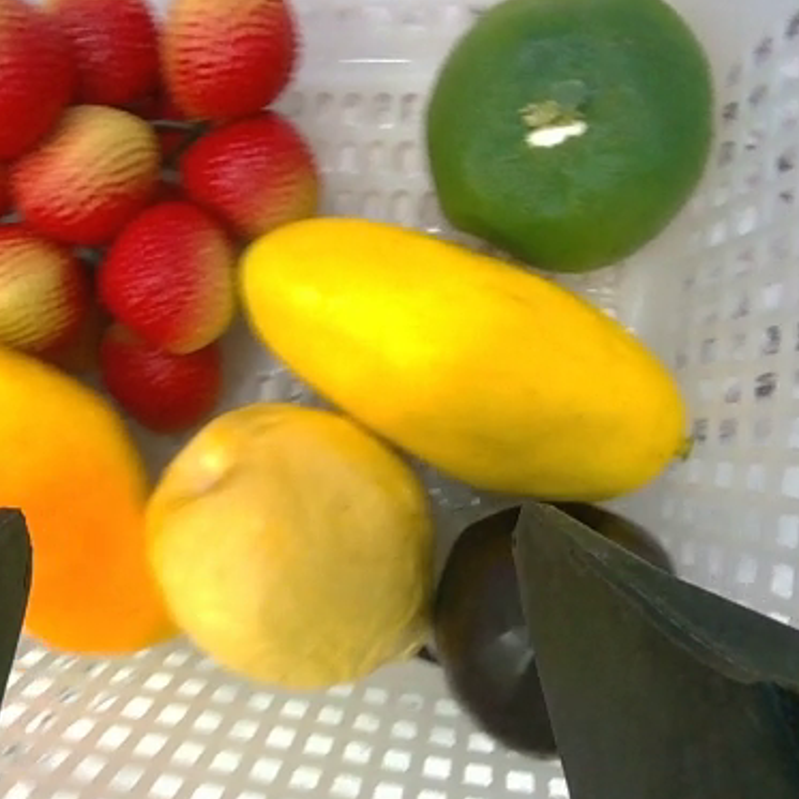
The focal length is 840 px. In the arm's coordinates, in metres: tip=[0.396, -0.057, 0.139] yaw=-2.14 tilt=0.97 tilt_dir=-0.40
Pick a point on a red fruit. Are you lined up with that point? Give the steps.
Red fruit: at (168, 390)
Spot straight below the gripper: (333, 516)
Gap right in the image ≈ -0.054 m
Gap up in the image ≈ 0.036 m
Image right, in the arm's axes = (cos(yaw), sin(yaw)) = (cos(-2.14), sin(-2.14)) = (-0.539, -0.842)
Image up, in the arm's axes = (-sin(yaw), cos(yaw)) = (0.842, -0.539)
Move = gap right * image right + gap up * image up = -0.054 * (-0.539, -0.842) + 0.036 * (0.842, -0.539) = (0.059, 0.026) m
New position = tip + move = (0.396, -0.057) + (0.059, 0.026) = (0.455, -0.031) m
Length of the move = sqrt(0.059^2 + 0.026^2) = 0.064 m
Lined up (within 0.02 m)? 0.064 >= 0.02, so no
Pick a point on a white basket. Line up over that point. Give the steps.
White basket: at (159, 791)
Spot straight below the gripper: (333, 516)
Gap right in the image ≈ -0.043 m
Gap up in the image ≈ -0.066 m
Image right, in the arm's axes = (cos(yaw), sin(yaw)) = (cos(-2.14), sin(-2.14)) = (-0.539, -0.842)
Image up, in the arm's axes = (-sin(yaw), cos(yaw)) = (0.842, -0.539)
Move = gap right * image right + gap up * image up = -0.043 * (-0.539, -0.842) + (-0.066) * (0.842, -0.539) = (-0.032, 0.072) m
New position = tip + move = (0.396, -0.057) + (-0.032, 0.072) = (0.364, 0.015) m
Length of the move = sqrt((-0.032)^2 + 0.072^2) = 0.079 m
Already lined up (within 0.02 m)? 0.079 >= 0.02, so no
